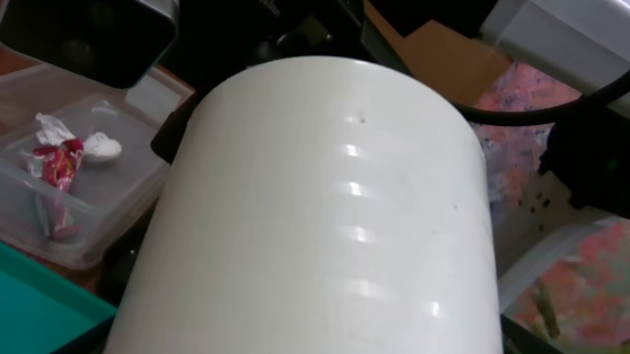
Input: How far does the camera sit from the point at (461, 259)? No need to be exact.
Output: 7 cm
Input: Give a pixel on the red-and-white wrapper, and its distance along the optical axis in cm.
Output: (59, 158), 44 cm
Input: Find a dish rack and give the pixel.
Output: not in view
